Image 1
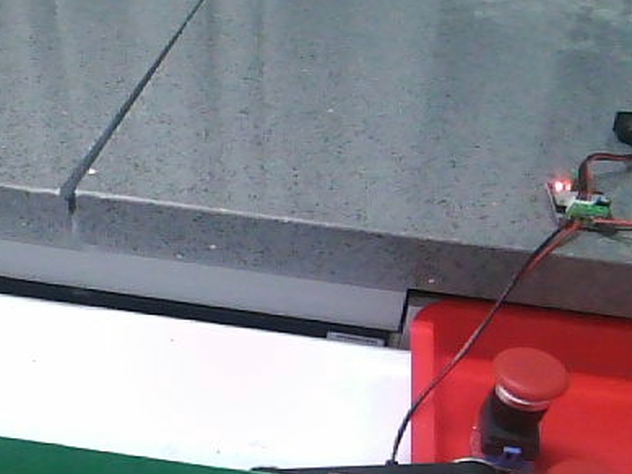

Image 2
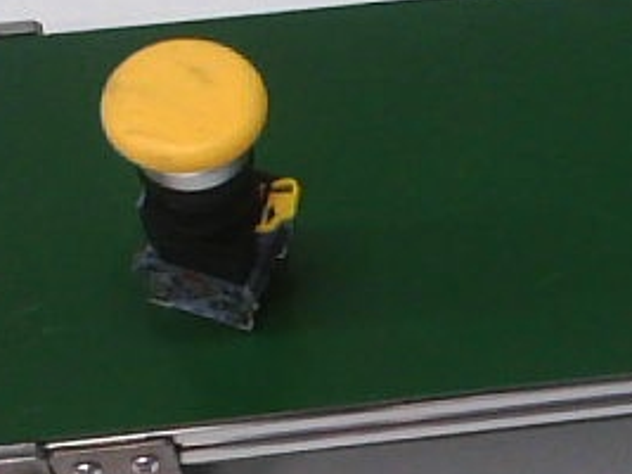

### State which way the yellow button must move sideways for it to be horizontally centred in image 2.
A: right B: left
A

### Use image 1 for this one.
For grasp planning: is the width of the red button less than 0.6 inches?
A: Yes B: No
B

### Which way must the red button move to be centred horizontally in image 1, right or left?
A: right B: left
B

